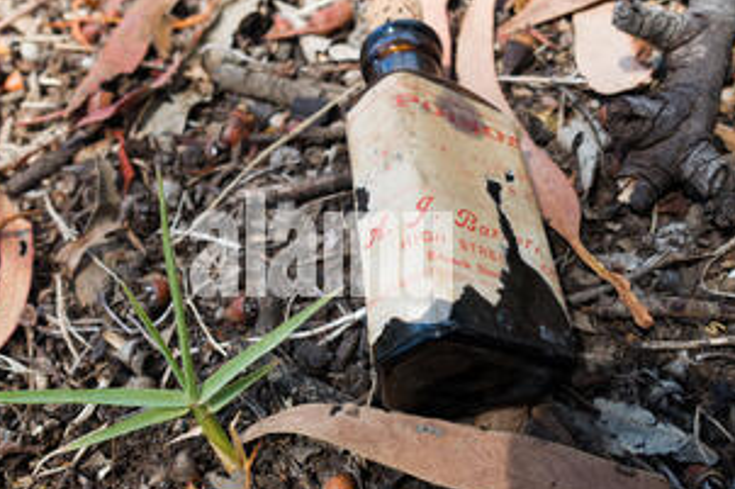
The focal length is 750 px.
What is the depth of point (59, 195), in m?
0.288
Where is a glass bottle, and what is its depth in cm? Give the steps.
Pixel: (451, 239)
Edge pixels: (393, 20), (490, 405)
Size in the image = sqrt((490 - 393)^2 + (405 - 20)^2) = 397 px
Actual size: about 10.8 cm
Distance = focal length * actual size / size in the image = 750 * 10.8 / 397 = 20.4 cm
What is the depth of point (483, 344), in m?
0.191
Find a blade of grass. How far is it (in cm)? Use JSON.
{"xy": [64, 397], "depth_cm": 19.0}
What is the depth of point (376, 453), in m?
0.206
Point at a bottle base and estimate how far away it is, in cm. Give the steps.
Pixel: (466, 378)
Edge pixels: (380, 380), (565, 373)
Size in the image = sqrt((565 - 380)^2 + (380 - 373)^2) = 185 px
Actual size: about 4.9 cm
Distance = focal length * actual size / size in the image = 750 * 4.9 / 185 = 19.9 cm
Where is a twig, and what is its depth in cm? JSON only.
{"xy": [704, 312], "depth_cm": 21.8}
